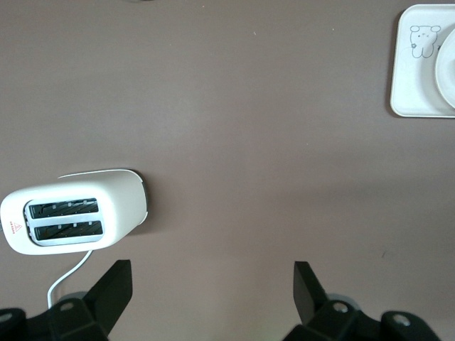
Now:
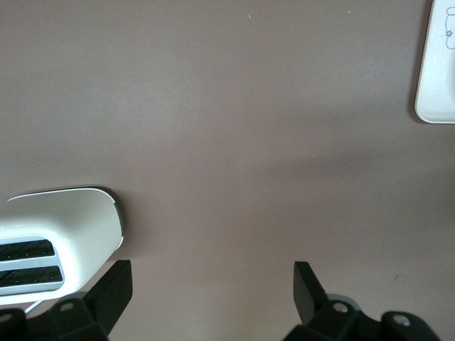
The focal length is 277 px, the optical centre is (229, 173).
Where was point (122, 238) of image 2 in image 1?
[147, 213]
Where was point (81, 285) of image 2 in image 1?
[116, 240]
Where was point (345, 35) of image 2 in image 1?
[330, 47]
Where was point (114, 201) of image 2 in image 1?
[141, 180]
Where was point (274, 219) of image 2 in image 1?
[275, 199]
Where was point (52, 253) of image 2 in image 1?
[97, 210]
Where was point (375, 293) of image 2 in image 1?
[366, 268]
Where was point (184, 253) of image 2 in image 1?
[198, 229]
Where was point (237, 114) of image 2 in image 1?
[244, 110]
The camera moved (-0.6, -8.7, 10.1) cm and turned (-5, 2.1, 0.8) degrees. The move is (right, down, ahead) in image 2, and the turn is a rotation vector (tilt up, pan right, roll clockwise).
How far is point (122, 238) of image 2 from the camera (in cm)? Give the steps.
Same point in image 1: (147, 213)
Lens distortion: small
Without the rotation = (147, 213) rotated by (5, -2.1, -0.8) degrees = (137, 190)
Parallax in y = 190 - 238 = -48 px
Pixels from centre = 190 - 173 = 17 px
Depth = (focal length * move down - pixels from centre * move ahead) / parallax = (277 * (-8.7) - 17 * 10.1) / (-48) = (-2409.9 - 171.7) / (-48) = -2581.6 / (-48) = 53.8 cm
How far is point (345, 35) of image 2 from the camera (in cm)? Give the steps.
Same point in image 1: (330, 47)
Lens distortion: small
Without the rotation = (330, 47) rotated by (5, -2.1, -0.8) degrees = (321, 17)
Parallax in x = 321 - 345 = -24 px
Pixels from centre = 321 - 229 = 92 px
Depth = (focal length * move right - pixels from centre * move ahead) / parallax = (277 * (-0.6) - 92 * 10.1) / (-24) = (-166.2 - 929.2) / (-24) = -1095.4 / (-24) = 45.6 cm
